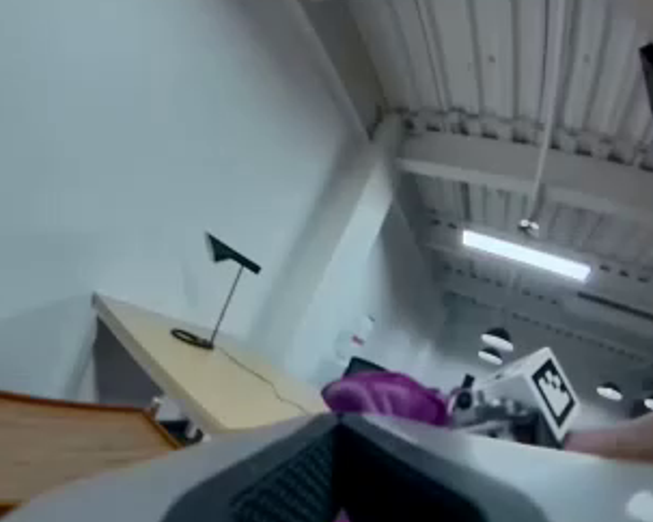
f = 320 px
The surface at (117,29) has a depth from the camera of 97.4 centimetres.
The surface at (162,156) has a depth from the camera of 134.3 centimetres.
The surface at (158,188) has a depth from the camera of 137.6 centimetres.
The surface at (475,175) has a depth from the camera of 249.2 centimetres.
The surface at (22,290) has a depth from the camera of 97.6 centimetres.
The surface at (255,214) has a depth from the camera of 195.4 centimetres.
